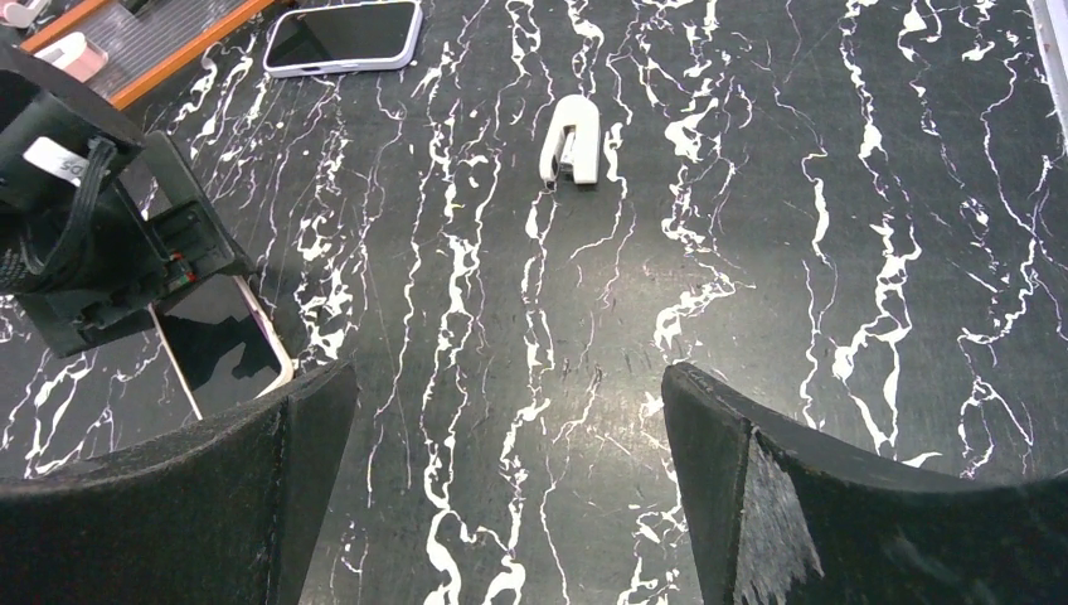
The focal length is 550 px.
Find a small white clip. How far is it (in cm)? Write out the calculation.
Pixel: (568, 150)
Opposite edges: (545, 139), (598, 139)
Apparent size = 598 - 545 = 53 px
True size ≈ 3.8 cm
Distance = focal length · true size / apparent size = 550 · 3.8 / 53 = 39.4 cm
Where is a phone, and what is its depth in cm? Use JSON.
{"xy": [350, 37], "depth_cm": 51.0}
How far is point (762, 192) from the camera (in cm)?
37.8
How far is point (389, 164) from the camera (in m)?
0.455
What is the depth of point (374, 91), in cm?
48.9
